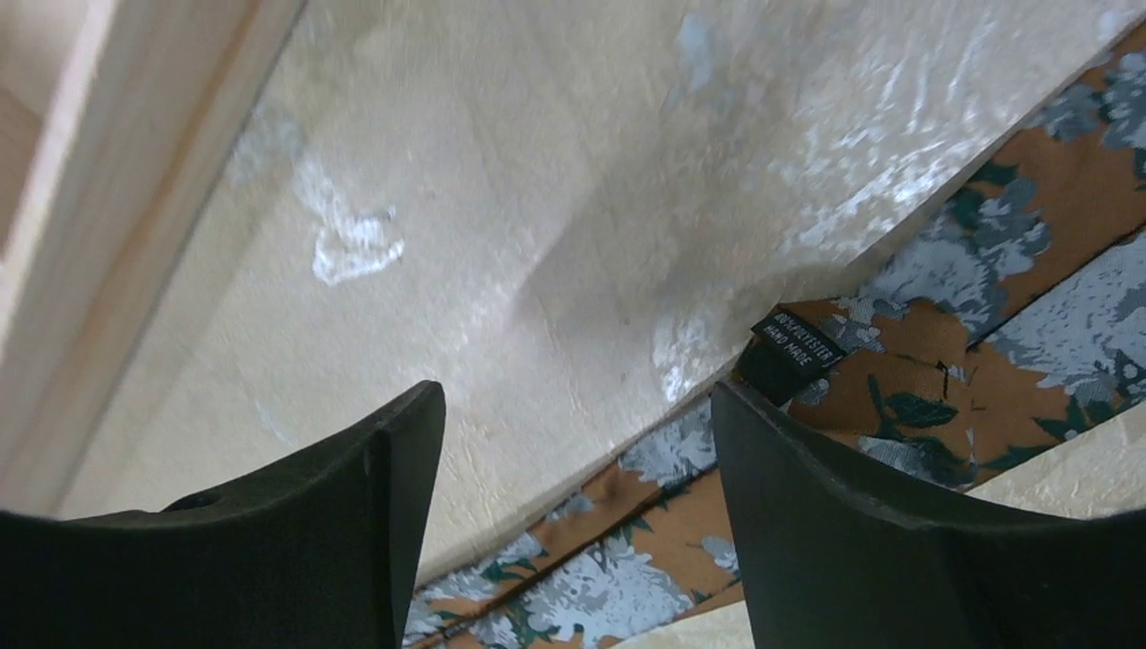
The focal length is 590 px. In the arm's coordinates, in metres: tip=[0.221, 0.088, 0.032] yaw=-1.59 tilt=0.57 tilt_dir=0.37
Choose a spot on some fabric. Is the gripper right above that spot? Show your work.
Fabric: at (988, 334)
Where the gripper would land: (599, 355)
Offset right in the picture ≈ 0.098 m
Offset up in the picture ≈ 0.017 m
Picture right, in the arm's axes = (cos(yaw), sin(yaw)) = (cos(-1.59), sin(-1.59)) = (-0.019, -1.000)
Picture up, in the arm's axes = (-sin(yaw), cos(yaw)) = (1.000, -0.019)
Move = offset right × picture right + offset up × picture up = 0.098 × (-0.019, -1.000) + 0.017 × (1.000, -0.019) = (0.015, -0.098) m
Target = tip + move = (0.221, 0.088) + (0.015, -0.098) = (0.236, -0.010) m
Length of the move = √(0.015² + (-0.098)²) = 0.099 m
Lined up (within 0.02 m)? 0.099 ≥ 0.02, so no
